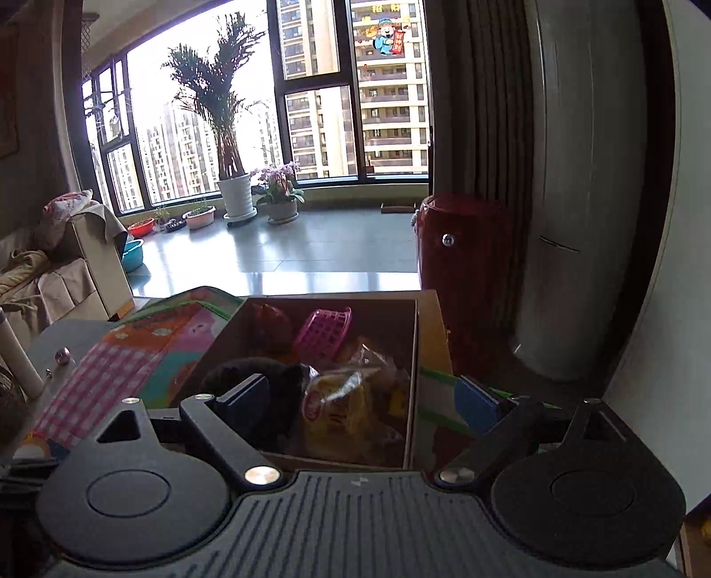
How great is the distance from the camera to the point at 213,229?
2.744 meters

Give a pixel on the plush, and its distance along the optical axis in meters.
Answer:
(284,379), 0.254 meters

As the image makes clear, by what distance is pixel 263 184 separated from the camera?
2.769 metres

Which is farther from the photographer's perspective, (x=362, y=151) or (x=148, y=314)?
(x=362, y=151)

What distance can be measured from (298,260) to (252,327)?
169.2 cm

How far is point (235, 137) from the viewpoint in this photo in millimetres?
2503

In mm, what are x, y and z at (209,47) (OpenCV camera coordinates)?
(-1395, -2333, 2159)

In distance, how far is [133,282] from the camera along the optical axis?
2006mm

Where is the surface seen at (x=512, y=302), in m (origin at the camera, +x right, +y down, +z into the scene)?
(0.533, 0.005, 1.086)

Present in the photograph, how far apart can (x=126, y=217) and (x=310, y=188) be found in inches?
98.81

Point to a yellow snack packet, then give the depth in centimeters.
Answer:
(337, 409), 22.9 centimeters

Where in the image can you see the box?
(413, 354)

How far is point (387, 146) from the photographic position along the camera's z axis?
2.642m

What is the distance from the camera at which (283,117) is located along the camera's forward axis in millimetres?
2594

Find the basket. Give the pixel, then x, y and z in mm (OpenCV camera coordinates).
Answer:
[324,333], at (-36, 32, 325)

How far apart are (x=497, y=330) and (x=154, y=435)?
1223 mm

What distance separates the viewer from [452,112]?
34.84 inches

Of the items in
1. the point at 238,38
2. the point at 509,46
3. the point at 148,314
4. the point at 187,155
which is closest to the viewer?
the point at 148,314

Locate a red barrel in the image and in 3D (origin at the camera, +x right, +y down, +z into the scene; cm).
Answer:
(457,266), at (24.2, -8.4, 80.5)

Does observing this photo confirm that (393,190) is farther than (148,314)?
Yes

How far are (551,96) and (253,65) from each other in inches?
108.59

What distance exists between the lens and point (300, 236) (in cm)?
235.8

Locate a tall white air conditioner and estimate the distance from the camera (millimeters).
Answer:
[577, 200], 682 millimeters
